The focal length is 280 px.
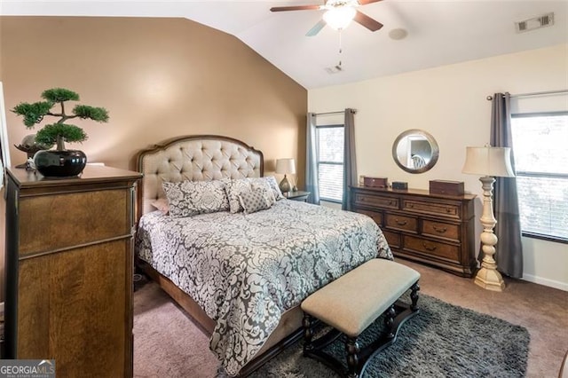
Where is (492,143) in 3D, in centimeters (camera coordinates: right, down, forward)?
(240, -53, 326)

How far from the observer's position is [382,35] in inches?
134

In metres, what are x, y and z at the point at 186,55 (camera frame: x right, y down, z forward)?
(-1.23, -1.69, 3.58)

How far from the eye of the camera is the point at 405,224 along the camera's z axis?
3752mm

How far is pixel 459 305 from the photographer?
2693 millimetres

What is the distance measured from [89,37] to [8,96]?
93cm

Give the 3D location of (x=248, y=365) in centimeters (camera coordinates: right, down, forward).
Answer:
(-23, 118, 189)

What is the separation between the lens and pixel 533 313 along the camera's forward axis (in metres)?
2.56

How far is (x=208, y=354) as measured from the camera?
2.06 m

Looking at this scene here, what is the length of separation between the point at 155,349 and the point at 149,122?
7.95ft

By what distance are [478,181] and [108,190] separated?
3912mm

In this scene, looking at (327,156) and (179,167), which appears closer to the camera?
(179,167)

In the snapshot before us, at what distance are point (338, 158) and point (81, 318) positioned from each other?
431 centimetres

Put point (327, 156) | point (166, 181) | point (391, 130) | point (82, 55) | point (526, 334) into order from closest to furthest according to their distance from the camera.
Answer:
point (526, 334), point (82, 55), point (166, 181), point (391, 130), point (327, 156)

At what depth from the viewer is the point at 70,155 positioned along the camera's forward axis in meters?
1.24

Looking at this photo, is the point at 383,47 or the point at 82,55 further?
the point at 383,47

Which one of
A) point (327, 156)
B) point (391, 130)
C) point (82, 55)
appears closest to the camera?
point (82, 55)

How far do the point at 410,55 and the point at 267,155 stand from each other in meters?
2.45

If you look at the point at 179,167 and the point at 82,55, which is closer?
the point at 82,55

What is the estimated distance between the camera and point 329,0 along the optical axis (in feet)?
7.46

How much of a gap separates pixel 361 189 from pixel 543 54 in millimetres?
2453

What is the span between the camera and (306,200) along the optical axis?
4.94m

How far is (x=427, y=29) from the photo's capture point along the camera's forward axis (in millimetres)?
3145
